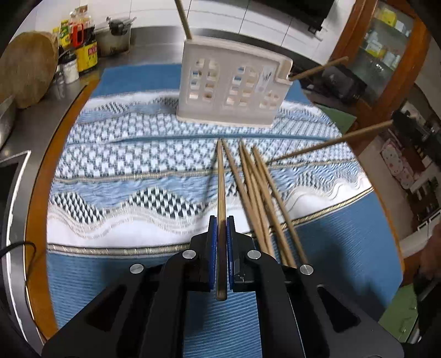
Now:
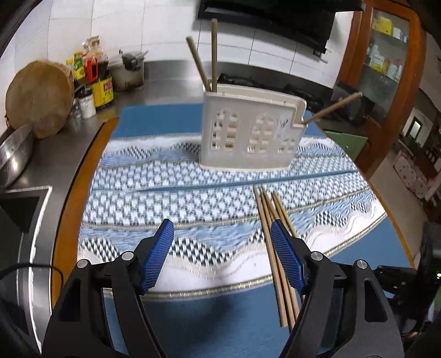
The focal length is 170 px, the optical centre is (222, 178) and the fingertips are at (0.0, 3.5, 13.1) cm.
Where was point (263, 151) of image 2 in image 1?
[244, 104]
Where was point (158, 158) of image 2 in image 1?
[134, 111]
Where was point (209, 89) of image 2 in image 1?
[189, 37]
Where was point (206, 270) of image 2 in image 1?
[175, 223]
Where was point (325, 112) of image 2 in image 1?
[311, 73]
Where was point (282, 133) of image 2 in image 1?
[264, 87]
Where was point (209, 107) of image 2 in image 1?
[189, 55]
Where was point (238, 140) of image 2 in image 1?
[217, 91]
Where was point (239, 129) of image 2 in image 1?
[218, 78]
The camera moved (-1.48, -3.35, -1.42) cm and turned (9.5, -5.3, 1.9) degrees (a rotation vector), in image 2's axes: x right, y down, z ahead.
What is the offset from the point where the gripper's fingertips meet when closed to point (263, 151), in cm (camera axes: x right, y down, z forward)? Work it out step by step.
In image 1: (244, 104)
Lens distortion: too large to triangulate
Estimated depth ≈ 29.9 cm
Right of the camera ≈ 7.5 cm
Down from the camera ≈ -4.9 cm
From the fingertips = (right, down, depth) - fingertips = (7.5, -4.9, 29.9) - (0.0, 3.5, 13.1) = (7.5, -8.4, 16.8) cm
Between the fingers? no
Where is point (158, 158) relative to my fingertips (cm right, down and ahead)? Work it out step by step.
In image 1: (134, 111)
Lens distortion: too large to triangulate
Estimated depth ≈ 31.5 cm
Right of the camera ≈ -12.5 cm
Down from the camera ≈ -3.8 cm
From the fingertips = (right, down, depth) - fingertips = (-12.5, -3.8, 31.5) - (0.0, 3.5, 13.1) = (-12.5, -7.3, 18.4) cm
Between the fingers? no
